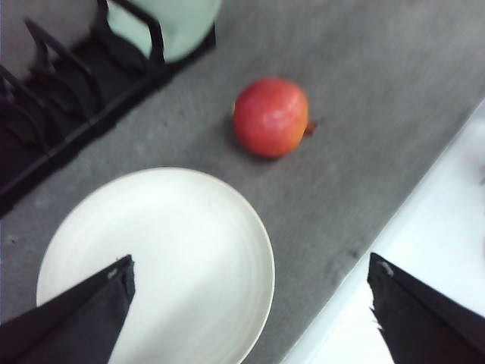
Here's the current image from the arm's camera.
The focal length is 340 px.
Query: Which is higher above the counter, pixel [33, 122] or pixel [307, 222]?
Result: It's pixel [33, 122].
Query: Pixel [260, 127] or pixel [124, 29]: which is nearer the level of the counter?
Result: It's pixel [124, 29].
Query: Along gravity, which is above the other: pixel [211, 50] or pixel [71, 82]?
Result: Pixel [71, 82] is higher.
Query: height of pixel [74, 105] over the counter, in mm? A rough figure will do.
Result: Its height is 25 millimeters.
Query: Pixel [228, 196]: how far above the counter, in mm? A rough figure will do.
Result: Its height is 20 millimeters.
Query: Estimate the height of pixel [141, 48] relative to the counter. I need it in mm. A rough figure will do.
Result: Its height is 24 millimeters.
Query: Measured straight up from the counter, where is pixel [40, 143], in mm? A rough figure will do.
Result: Its height is 26 millimeters.
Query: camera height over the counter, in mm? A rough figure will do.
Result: It's 339 millimeters up.
